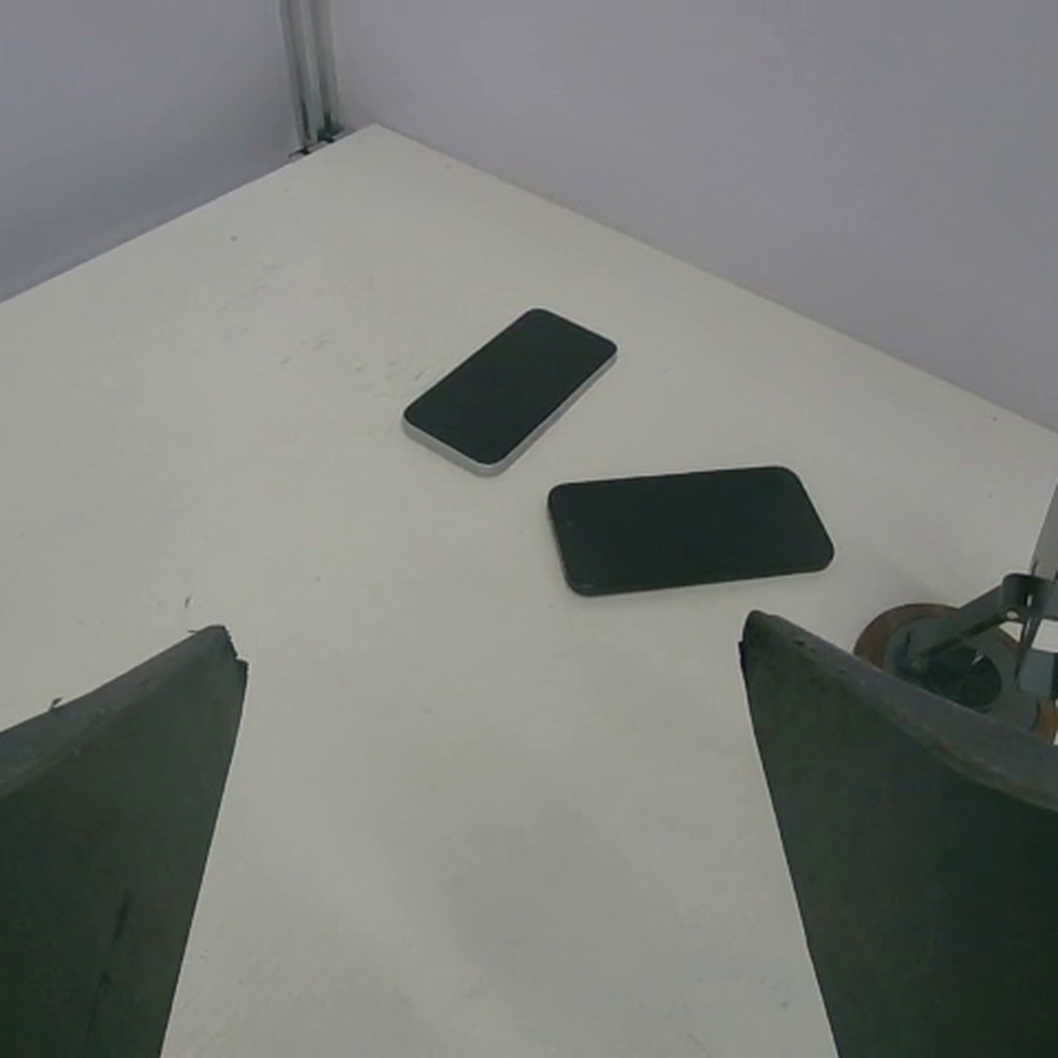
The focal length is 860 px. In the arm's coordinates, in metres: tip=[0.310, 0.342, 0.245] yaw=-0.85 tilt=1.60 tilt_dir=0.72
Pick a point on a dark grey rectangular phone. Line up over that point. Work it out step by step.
Dark grey rectangular phone: pixel (691, 532)
Where the gripper would land: (476, 988)
Gap right in the picture ≈ 0.109 m
Gap up in the picture ≈ 0.221 m
Picture right, in the arm's axes = (cos(yaw), sin(yaw)) = (cos(-0.85), sin(-0.85)) = (0.660, -0.751)
Picture up, in the arm's axes = (-sin(yaw), cos(yaw)) = (0.751, 0.660)
Move = gap right · picture right + gap up · picture up = 0.109 · (0.660, -0.751) + 0.221 · (0.751, 0.660) = (0.238, 0.064) m
New position = tip + move = (0.310, 0.342) + (0.238, 0.064) = (0.548, 0.406) m
Distance to move = √(0.238² + 0.064²) = 0.246 m
Already lined up (within 0.02 m)? 0.246 ≥ 0.02, so no
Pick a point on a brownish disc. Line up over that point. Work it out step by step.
Brownish disc: pixel (873, 635)
Where the gripper would land: (476, 988)
Gap right in the picture ≈ 0.193 m
Gap up in the picture ≈ 0.159 m
Picture right, in the arm's axes = (cos(yaw), sin(yaw)) = (cos(-0.85), sin(-0.85)) = (0.660, -0.751)
Picture up, in the arm's axes = (-sin(yaw), cos(yaw)) = (0.751, 0.660)
Move = gap right · picture right + gap up · picture up = 0.193 · (0.660, -0.751) + 0.159 · (0.751, 0.660) = (0.247, -0.040) m
New position = tip + move = (0.310, 0.342) + (0.247, -0.040) = (0.557, 0.302) m
Distance to move = √(0.247² + (-0.040)²) = 0.250 m
Already lined up (within 0.02 m)? 0.250 ≥ 0.02, so no
